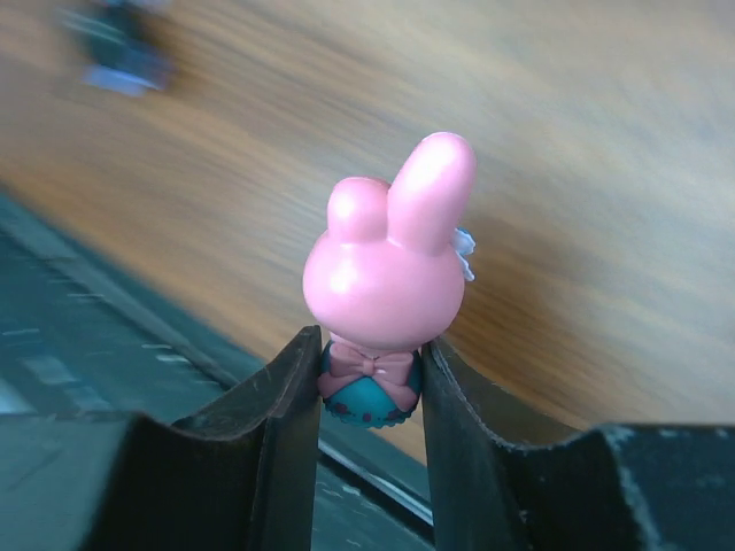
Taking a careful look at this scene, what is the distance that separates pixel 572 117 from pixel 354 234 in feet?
0.364

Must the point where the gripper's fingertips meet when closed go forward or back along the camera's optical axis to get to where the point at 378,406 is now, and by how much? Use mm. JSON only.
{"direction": "back", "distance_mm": 28}

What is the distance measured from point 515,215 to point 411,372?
89 millimetres

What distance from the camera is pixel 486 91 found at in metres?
0.177

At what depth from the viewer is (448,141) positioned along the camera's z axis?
0.098 metres

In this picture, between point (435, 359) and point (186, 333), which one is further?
point (186, 333)

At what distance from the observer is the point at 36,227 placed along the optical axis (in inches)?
11.68

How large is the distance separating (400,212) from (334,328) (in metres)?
0.033

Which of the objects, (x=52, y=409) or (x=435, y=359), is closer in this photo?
(x=435, y=359)

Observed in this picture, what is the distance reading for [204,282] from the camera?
245 millimetres

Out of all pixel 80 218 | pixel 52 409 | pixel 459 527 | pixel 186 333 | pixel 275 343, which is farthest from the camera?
pixel 52 409

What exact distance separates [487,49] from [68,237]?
0.272 metres

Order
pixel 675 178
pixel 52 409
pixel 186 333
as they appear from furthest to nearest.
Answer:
pixel 52 409 → pixel 186 333 → pixel 675 178

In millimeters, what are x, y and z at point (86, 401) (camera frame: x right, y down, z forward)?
(-186, 76, 287)

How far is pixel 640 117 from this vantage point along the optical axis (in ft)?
0.520

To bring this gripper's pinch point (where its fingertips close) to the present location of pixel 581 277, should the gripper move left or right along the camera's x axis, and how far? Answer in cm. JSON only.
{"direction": "right", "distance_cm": 8.0}

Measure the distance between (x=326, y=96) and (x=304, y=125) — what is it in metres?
0.016

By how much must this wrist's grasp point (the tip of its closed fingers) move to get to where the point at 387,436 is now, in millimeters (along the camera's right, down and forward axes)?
(7, 56, 66)

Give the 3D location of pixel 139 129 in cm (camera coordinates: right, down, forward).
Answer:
(-13.2, -8.5, 24.9)

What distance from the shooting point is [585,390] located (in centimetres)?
17.7

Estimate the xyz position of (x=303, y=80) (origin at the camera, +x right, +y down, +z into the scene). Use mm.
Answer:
(-34, -93, 207)

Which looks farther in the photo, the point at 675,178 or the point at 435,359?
the point at 675,178

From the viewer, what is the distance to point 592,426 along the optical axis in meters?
0.034

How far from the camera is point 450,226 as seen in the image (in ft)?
0.346

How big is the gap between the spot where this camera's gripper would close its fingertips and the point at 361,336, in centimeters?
3.9

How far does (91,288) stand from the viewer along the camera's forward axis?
0.281m

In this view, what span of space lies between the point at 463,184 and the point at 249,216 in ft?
0.504
